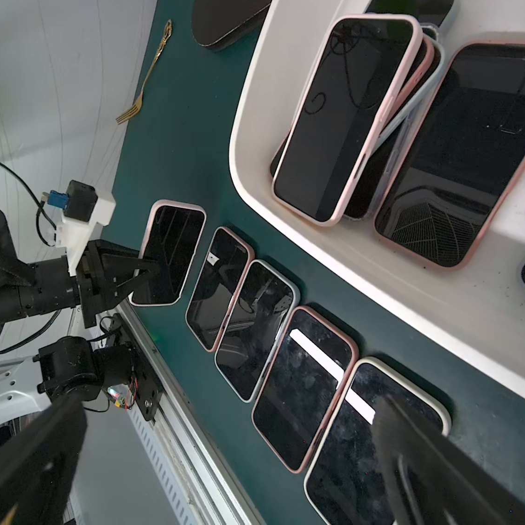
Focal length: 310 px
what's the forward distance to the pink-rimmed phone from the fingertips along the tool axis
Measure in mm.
Approx. 170 millimeters.

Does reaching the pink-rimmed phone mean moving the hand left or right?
Right.

